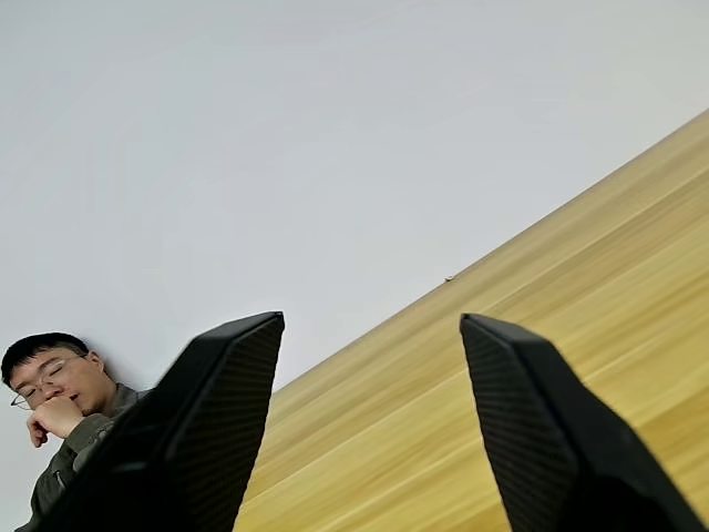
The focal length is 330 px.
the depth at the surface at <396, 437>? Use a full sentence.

The camera sees the surface at <396, 437> at a depth of 40.4 cm.

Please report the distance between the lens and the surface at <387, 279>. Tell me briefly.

The camera depth at the surface at <387, 279> is 70.5 cm.

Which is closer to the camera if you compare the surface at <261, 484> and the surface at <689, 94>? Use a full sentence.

Of the surface at <689, 94> and the surface at <261, 484>, the one nearer the lens is the surface at <261, 484>.

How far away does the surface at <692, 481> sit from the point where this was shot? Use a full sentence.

The surface at <692, 481> has a depth from the camera of 20.0 cm.

